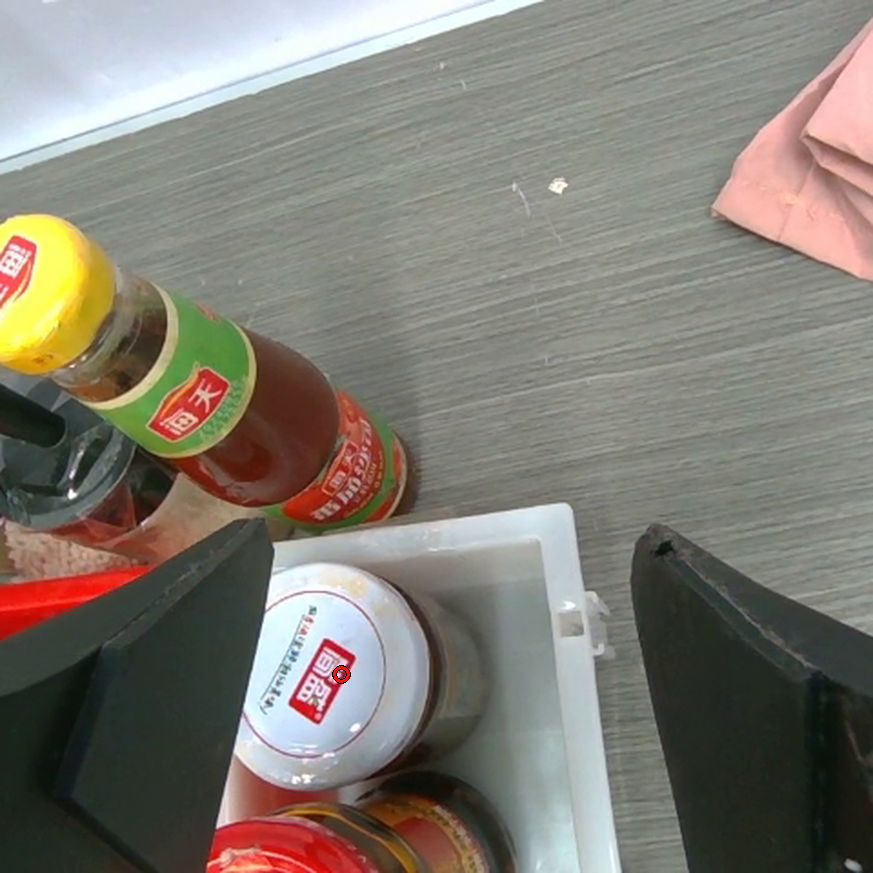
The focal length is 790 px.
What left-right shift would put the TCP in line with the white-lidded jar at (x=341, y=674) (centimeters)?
left 3

